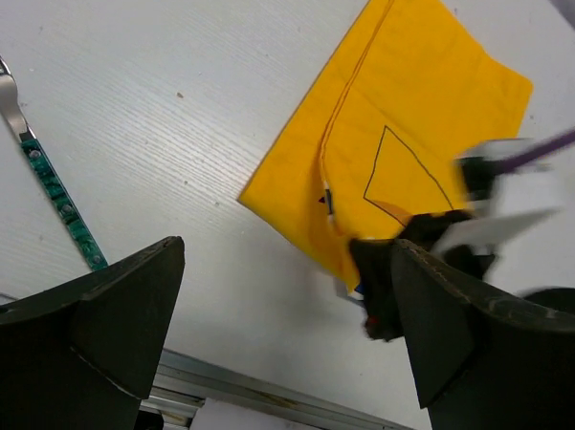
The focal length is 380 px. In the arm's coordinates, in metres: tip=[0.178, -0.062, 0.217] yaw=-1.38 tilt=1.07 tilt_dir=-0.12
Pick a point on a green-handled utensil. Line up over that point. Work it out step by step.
Green-handled utensil: at (94, 257)
Where the gripper would land: (180, 244)
Offset right in the image ≈ -0.067 m
Offset up in the image ≈ -0.011 m
Image right, in the arm's axes = (cos(yaw), sin(yaw)) = (cos(-1.38), sin(-1.38)) = (0.190, -0.982)
Image up, in the arm's axes = (-sin(yaw), cos(yaw)) = (0.982, 0.190)
Move = offset right * image right + offset up * image up = -0.067 * (0.190, -0.982) + (-0.011) * (0.982, 0.190) = (-0.024, 0.064) m
Target = tip + move = (0.178, -0.062) + (-0.024, 0.064) = (0.154, 0.002) m
Distance to move = sqrt((-0.024)^2 + 0.064^2) = 0.068 m
Already lined up (within 0.02 m)? 0.068 >= 0.02, so no
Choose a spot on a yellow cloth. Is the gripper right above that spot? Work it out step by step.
Yellow cloth: at (409, 93)
Where the gripper would land: (180, 244)
Offset right in the image ≈ 0.264 m
Offset up in the image ≈ 0.185 m
Image right, in the arm's axes = (cos(yaw), sin(yaw)) = (cos(-1.38), sin(-1.38)) = (0.190, -0.982)
Image up, in the arm's axes = (-sin(yaw), cos(yaw)) = (0.982, 0.190)
Move = offset right * image right + offset up * image up = 0.264 * (0.190, -0.982) + 0.185 * (0.982, 0.190) = (0.232, -0.224) m
Target = tip + move = (0.178, -0.062) + (0.232, -0.224) = (0.410, -0.286) m
Distance to move = sqrt(0.232^2 + (-0.224)^2) = 0.322 m
Lined up (within 0.02 m)? 0.322 >= 0.02, so no
